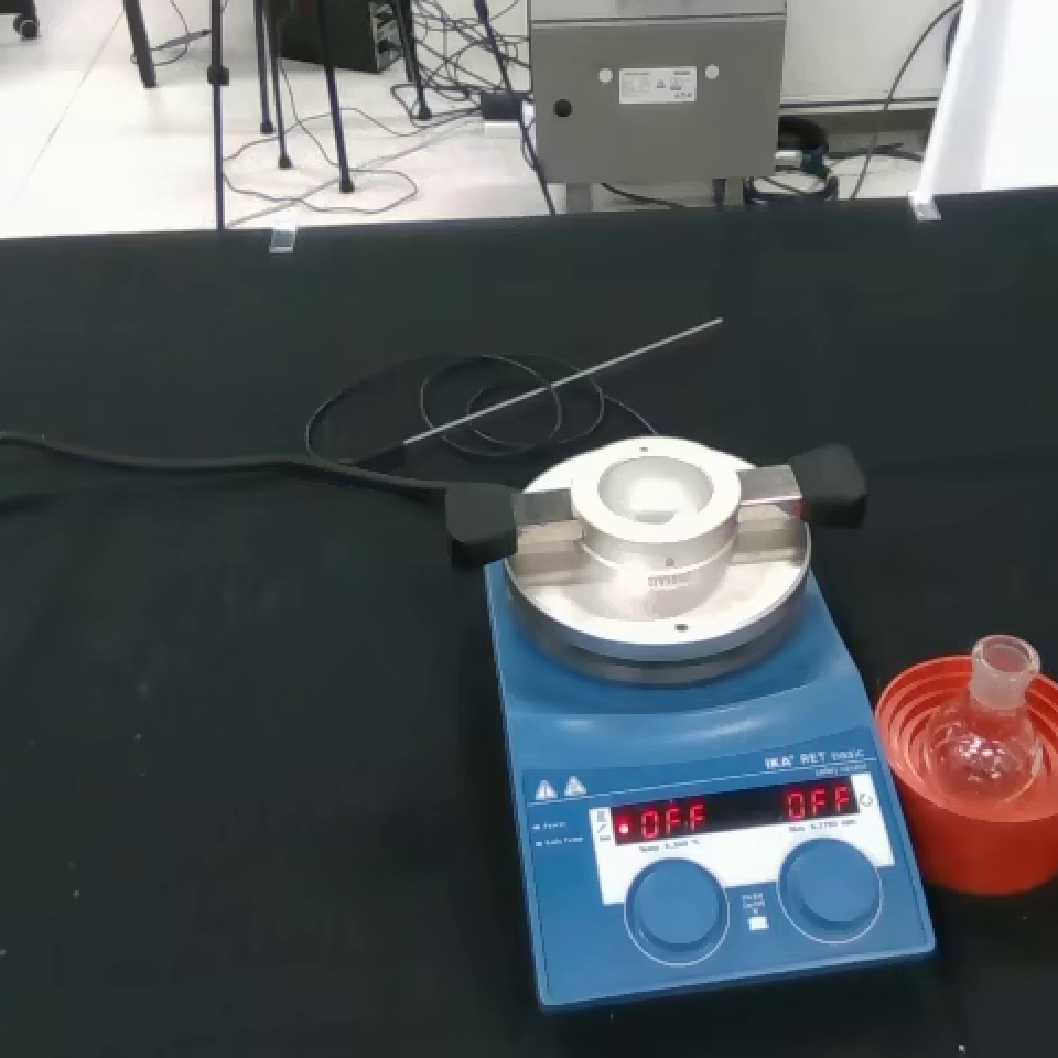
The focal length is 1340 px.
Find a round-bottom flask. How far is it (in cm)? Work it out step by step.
Position in the image: (984, 739)
Opposite edges: (984, 638), (984, 807)
Size in pixels = 807 - 638 = 169 px
True size ≈ 7.5 cm
Distance = focal length × true size / size in pixels = 1340 × 7.5 / 169 = 59.5 cm
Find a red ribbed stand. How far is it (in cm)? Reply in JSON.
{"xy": [988, 847], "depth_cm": 56.1}
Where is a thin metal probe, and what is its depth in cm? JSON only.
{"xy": [627, 358], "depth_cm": 89.9}
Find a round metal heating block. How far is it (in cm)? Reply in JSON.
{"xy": [657, 552], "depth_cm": 58.3}
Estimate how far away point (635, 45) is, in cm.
233.6
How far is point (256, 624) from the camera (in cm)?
71.0
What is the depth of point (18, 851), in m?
0.604
